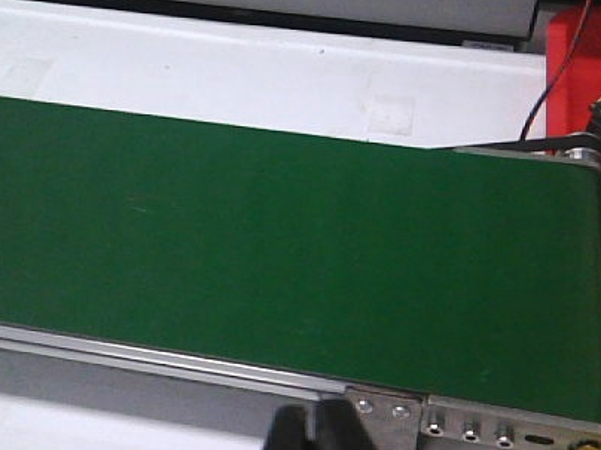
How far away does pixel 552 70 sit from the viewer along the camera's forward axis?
501mm

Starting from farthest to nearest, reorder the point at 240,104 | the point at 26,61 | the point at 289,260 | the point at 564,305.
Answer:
the point at 26,61, the point at 240,104, the point at 289,260, the point at 564,305

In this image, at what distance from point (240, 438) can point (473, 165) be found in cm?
18.6

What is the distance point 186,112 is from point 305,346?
0.882ft

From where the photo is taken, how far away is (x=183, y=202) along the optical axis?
379 mm

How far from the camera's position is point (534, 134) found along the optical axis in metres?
0.493

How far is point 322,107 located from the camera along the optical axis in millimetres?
533

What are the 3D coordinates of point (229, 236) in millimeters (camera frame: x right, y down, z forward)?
(-35, 6, 363)

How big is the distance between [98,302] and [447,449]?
18.4 centimetres

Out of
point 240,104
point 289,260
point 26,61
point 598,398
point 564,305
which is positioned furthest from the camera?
point 26,61

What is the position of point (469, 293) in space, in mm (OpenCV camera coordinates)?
(77, 31, 334)

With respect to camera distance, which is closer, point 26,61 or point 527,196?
point 527,196

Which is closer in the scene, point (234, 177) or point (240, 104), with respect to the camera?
point (234, 177)

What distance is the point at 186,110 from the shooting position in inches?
21.15

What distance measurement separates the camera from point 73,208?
37.9 centimetres

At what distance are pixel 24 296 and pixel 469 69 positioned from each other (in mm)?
364

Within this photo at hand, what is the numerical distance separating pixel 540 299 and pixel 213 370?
5.93 inches

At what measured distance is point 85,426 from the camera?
1.230ft

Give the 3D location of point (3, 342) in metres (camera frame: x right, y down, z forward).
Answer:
(-0.136, 0.054, 0.338)

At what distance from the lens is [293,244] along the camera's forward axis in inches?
14.08

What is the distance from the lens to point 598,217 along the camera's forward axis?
36.4 centimetres

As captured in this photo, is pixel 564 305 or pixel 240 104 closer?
pixel 564 305

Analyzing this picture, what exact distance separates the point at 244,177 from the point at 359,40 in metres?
0.240
